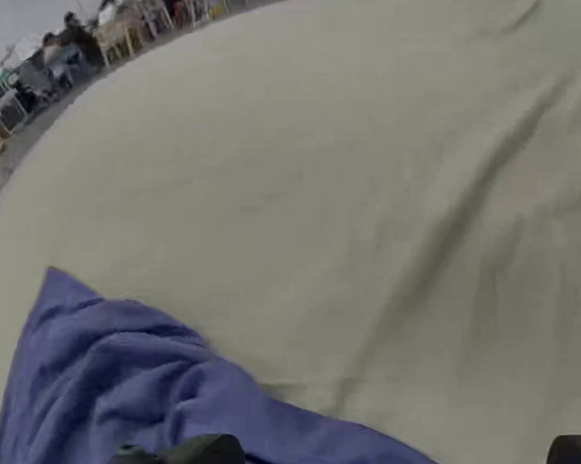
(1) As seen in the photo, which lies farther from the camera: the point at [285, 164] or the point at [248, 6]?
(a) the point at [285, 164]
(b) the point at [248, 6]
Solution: (b) the point at [248, 6]
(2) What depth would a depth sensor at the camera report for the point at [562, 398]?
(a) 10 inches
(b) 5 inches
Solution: (b) 5 inches
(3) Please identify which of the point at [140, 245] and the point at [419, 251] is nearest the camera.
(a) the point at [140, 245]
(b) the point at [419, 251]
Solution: (b) the point at [419, 251]
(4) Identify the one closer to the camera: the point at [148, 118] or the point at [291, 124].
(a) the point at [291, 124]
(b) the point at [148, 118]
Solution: (a) the point at [291, 124]
